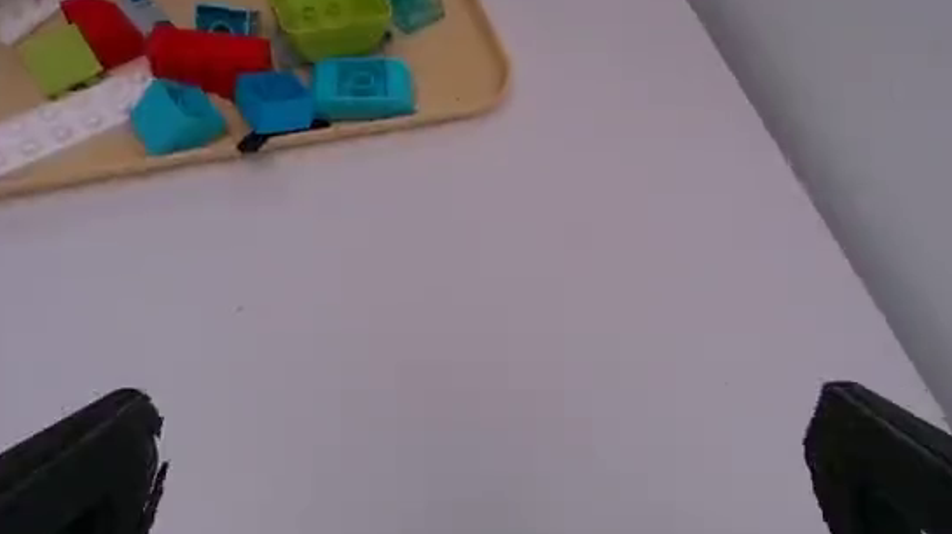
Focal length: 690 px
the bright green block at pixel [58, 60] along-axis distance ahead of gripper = 29.0 cm
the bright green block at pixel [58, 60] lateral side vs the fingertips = left
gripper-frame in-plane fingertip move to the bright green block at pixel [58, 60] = 23.4 cm left, then 3.3 cm down
